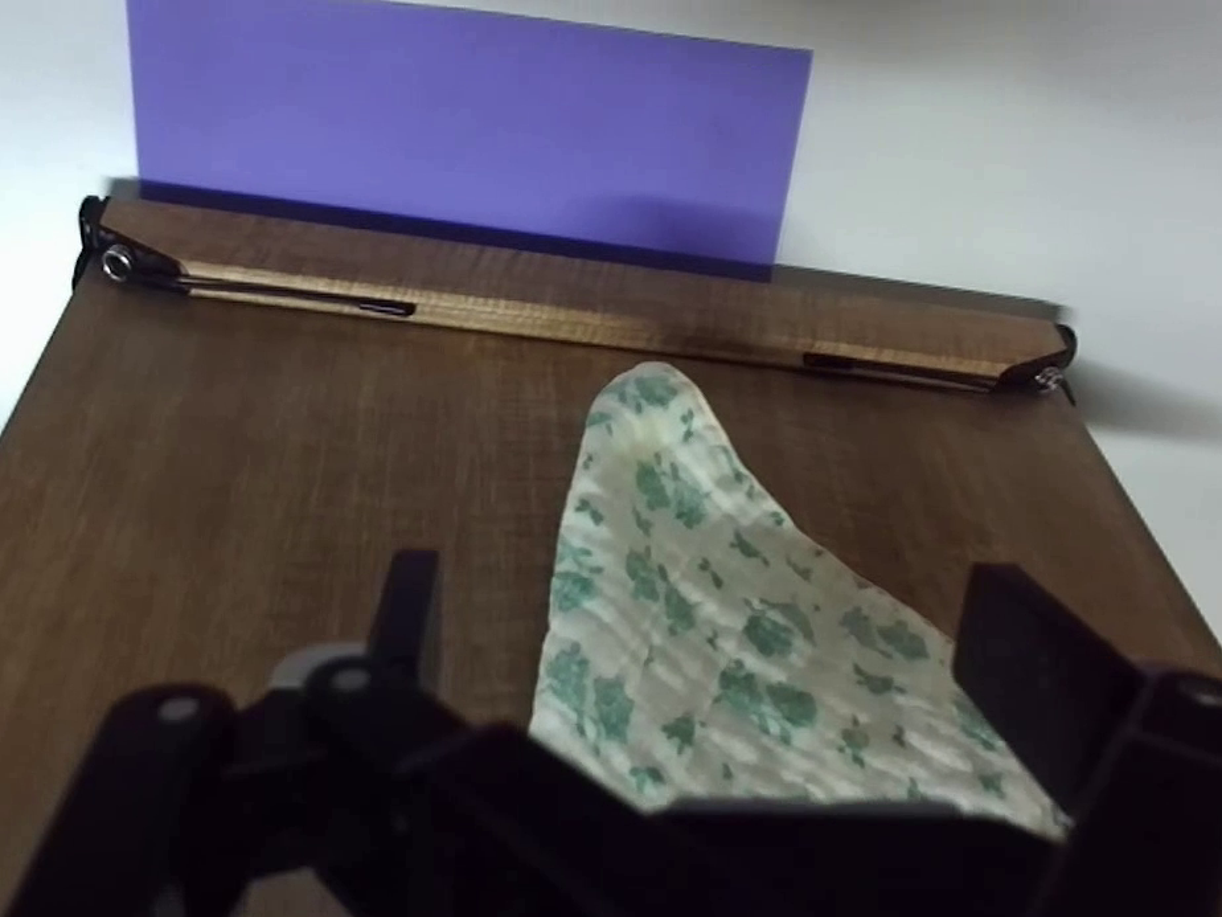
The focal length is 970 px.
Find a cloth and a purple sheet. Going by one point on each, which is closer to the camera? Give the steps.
Cloth: at (745, 679), depth ≈ 26.0 cm
Purple sheet: at (538, 127), depth ≈ 38.4 cm
Depths: 26.0 < 38.4
Closer: cloth
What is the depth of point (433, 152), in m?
0.385
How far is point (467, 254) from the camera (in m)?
0.375
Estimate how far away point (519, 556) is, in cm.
29.9
